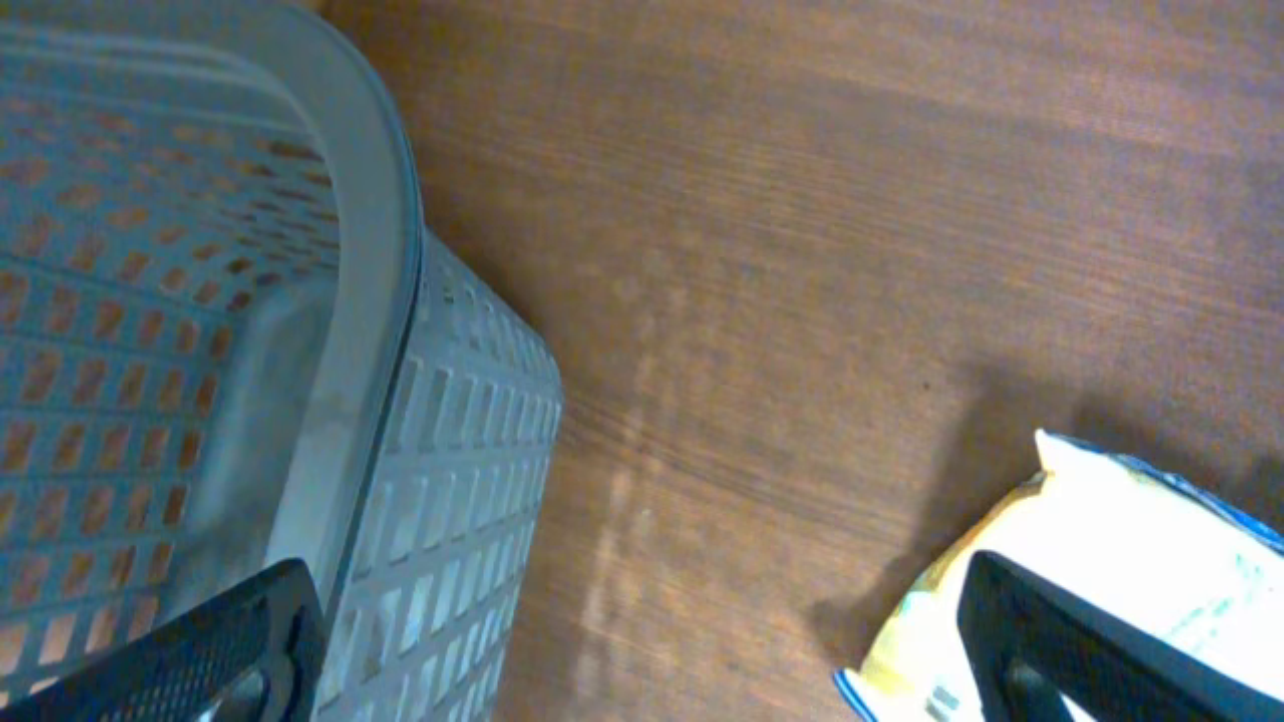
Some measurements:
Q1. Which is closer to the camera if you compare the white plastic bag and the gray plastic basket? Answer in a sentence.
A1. In the comparison between the white plastic bag and the gray plastic basket, the closer to the camera is the white plastic bag.

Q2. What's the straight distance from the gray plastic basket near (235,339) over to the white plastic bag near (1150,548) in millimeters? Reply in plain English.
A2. Straight-line distance, the gray plastic basket near (235,339) to the white plastic bag near (1150,548): 549mm.

